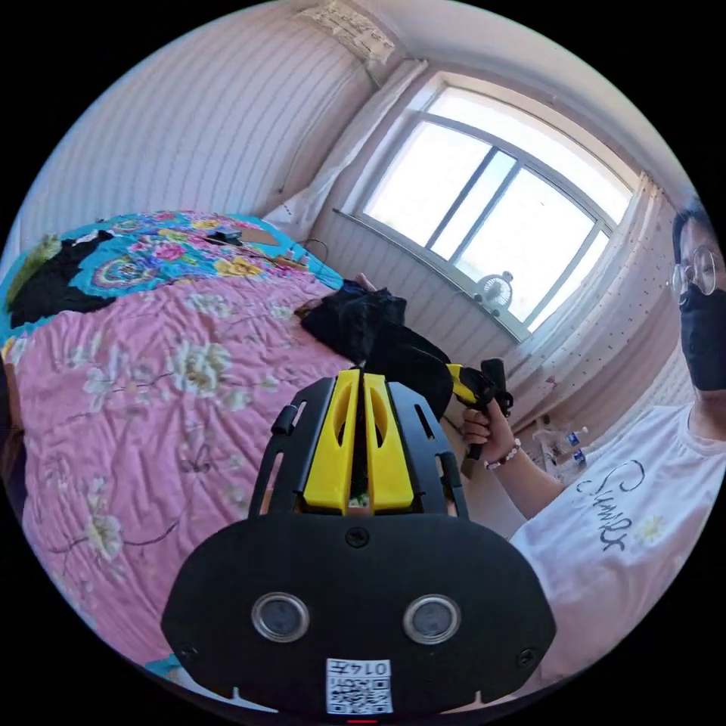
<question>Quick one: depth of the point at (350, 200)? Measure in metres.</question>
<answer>1.51 metres.</answer>
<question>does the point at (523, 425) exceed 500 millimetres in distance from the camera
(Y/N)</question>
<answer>Y.</answer>
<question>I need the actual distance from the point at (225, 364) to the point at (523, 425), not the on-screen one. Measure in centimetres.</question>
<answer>169 centimetres.</answer>
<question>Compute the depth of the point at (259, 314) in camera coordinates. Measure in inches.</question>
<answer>24 inches.</answer>
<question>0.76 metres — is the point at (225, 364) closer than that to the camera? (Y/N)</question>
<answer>Y.</answer>
